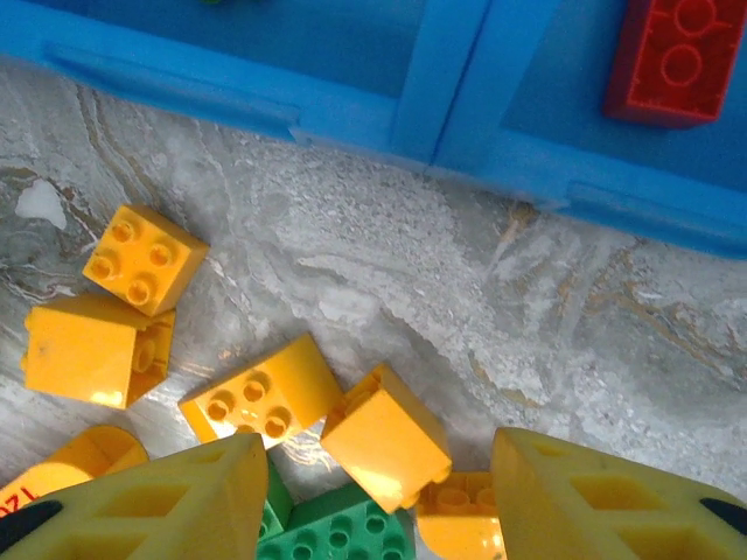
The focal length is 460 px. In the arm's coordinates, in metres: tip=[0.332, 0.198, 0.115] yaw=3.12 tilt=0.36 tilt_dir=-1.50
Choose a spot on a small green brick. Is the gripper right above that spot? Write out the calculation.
Small green brick: pixel (339, 525)
Going straight down, the gripper lands at: (385, 345)
Gap right in the image ≈ -0.020 m
Gap up in the image ≈ -0.069 m
Image right, in the arm's axes = (cos(yaw), sin(yaw)) = (cos(3.12), sin(3.12)) = (-1.000, 0.022)
Image up, in the arm's axes = (-sin(yaw), cos(yaw)) = (-0.022, -1.000)
Move = gap right × image right + gap up × image up = -0.020 × (-1.000, 0.022) + (-0.069) × (-0.022, -1.000) = (0.022, 0.069) m
Target = tip + move = (0.332, 0.198) + (0.022, 0.069) = (0.354, 0.267) m
Length of the move = √(0.022² + 0.069²) = 0.072 m
Lined up (within 0.02 m)? 0.072 ≥ 0.02, so no
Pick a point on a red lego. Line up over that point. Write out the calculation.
Red lego: pixel (678, 47)
Going straight down, the gripper lands at: (385, 345)
Gap right in the image ≈ 0.098 m
Gap up in the image ≈ 0.105 m
Image right, in the arm's axes = (cos(yaw), sin(yaw)) = (cos(3.12), sin(3.12)) = (-1.000, 0.022)
Image up, in the arm's axes = (-sin(yaw), cos(yaw)) = (-0.022, -1.000)
Move = gap right × image right + gap up × image up = 0.098 × (-1.000, 0.022) + 0.105 × (-0.022, -1.000) = (-0.100, -0.103) m
Target = tip + move = (0.332, 0.198) + (-0.100, -0.103) = (0.232, 0.095) m
Length of the move = √((-0.100)² + (-0.103)²) = 0.144 m
Lined up before moving (within 0.02 m)? 0.144 ≥ 0.02, so no
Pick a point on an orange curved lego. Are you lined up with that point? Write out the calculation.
Orange curved lego: pixel (105, 449)
Going straight down, the gripper lands at: (385, 345)
Gap right in the image ≈ -0.116 m
Gap up in the image ≈ -0.041 m
Image right, in the arm's axes = (cos(yaw), sin(yaw)) = (cos(3.12), sin(3.12)) = (-1.000, 0.022)
Image up, in the arm's axes = (-sin(yaw), cos(yaw)) = (-0.022, -1.000)
Move = gap right × image right + gap up × image up = -0.116 × (-1.000, 0.022) + (-0.041) × (-0.022, -1.000) = (0.117, 0.038) m
Target = tip + move = (0.332, 0.198) + (0.117, 0.038) = (0.449, 0.236) m
Length of the move = √(0.117² + 0.038²) = 0.123 m
Lined up (within 0.02 m)? 0.123 ≥ 0.02, so no
